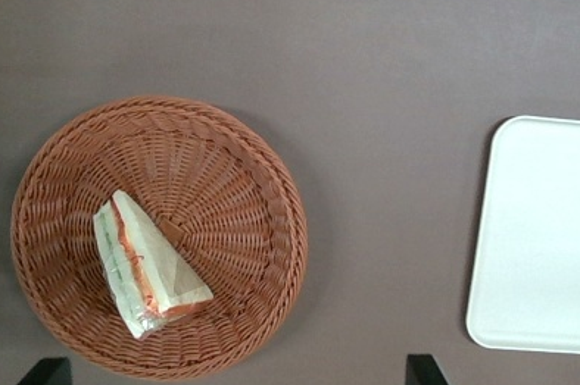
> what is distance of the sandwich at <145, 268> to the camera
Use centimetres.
52.4 cm.
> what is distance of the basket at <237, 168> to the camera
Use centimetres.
59.3 cm.
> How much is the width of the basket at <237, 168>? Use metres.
0.290 m.
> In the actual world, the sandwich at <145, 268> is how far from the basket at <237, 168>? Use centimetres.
13.9 cm.
